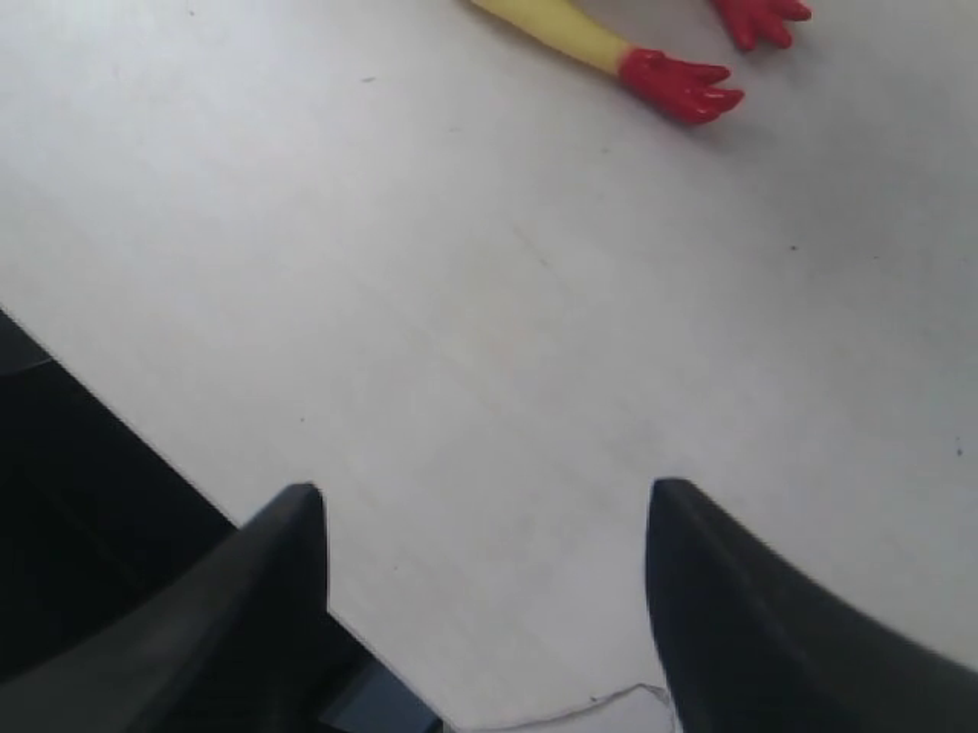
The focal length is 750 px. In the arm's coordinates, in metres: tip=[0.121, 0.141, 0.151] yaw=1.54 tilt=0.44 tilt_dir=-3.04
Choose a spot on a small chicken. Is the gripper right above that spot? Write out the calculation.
Small chicken: pixel (680, 87)
Where the gripper would land: (503, 452)
Offset right in the image ≈ 0.066 m
Offset up in the image ≈ 0.138 m
Image right, in the arm's axes = (cos(yaw), sin(yaw)) = (cos(1.54), sin(1.54)) = (0.031, 1.000)
Image up, in the arm's axes = (-sin(yaw), cos(yaw)) = (-1.000, 0.031)
Move = offset right × image right + offset up × image up = 0.066 × (0.031, 1.000) + 0.138 × (-1.000, 0.031) = (-0.136, 0.070) m
Goal = tip + move = (0.121, 0.141) + (-0.136, 0.070) = (-0.015, 0.211) m
Distance to move = √((-0.136)² + 0.070²) = 0.153 m
Lined up (within 0.02 m)? 0.153 ≥ 0.02, so no
